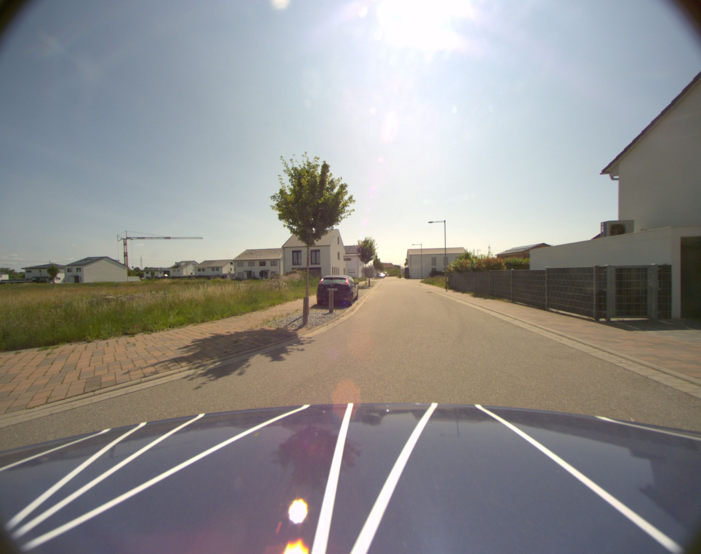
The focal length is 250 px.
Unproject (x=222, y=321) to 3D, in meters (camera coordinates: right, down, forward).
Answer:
(-4.52, 1.54, 8.74)

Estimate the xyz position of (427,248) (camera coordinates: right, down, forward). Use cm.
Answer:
(2069, -776, 6669)

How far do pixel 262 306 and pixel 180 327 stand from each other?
158 inches

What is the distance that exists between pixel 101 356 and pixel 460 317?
10021mm

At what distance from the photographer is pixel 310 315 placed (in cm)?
1026

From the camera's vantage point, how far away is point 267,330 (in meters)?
7.35

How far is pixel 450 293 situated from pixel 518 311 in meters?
9.02

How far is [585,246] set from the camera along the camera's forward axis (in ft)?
29.5

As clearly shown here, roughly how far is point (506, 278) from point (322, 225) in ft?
30.8

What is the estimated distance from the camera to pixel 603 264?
829cm

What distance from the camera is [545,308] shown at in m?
8.87

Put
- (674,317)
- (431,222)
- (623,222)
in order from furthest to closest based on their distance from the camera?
(431,222), (623,222), (674,317)

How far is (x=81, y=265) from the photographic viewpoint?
261ft

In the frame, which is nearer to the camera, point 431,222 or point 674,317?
point 674,317

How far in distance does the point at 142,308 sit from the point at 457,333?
10.2m

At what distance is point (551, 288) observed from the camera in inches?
336

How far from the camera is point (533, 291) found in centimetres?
955

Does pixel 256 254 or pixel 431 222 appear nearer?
pixel 431 222

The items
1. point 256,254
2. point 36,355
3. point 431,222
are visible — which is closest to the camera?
point 36,355

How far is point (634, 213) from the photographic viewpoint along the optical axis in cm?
1019

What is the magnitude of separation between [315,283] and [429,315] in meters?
18.1

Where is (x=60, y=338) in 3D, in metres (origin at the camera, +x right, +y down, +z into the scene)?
(-6.74, 1.42, 5.78)

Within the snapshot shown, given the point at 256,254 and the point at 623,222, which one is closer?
the point at 623,222
